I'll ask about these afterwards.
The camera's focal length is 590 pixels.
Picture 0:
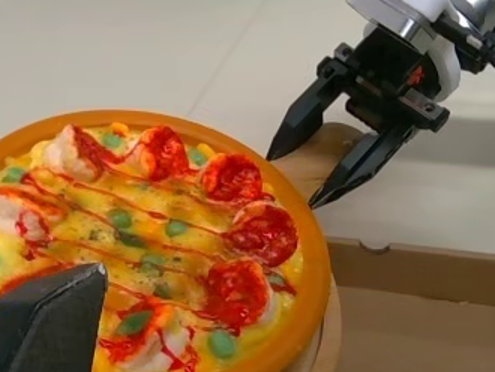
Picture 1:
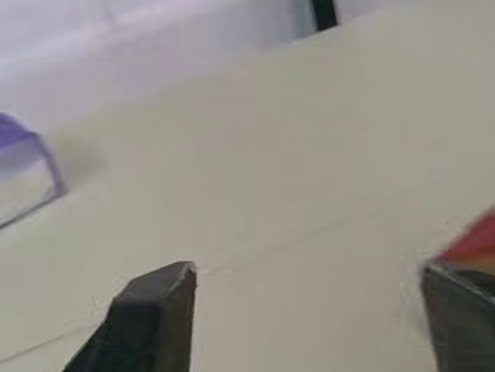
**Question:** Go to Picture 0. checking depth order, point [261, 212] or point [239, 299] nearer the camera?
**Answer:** point [239, 299]

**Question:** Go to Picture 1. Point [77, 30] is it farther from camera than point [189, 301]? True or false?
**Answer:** true

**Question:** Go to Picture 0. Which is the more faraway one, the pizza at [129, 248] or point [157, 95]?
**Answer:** point [157, 95]

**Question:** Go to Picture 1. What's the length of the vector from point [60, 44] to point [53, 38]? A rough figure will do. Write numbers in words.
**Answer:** one centimetre

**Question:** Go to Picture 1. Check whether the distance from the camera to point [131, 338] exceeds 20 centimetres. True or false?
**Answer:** false

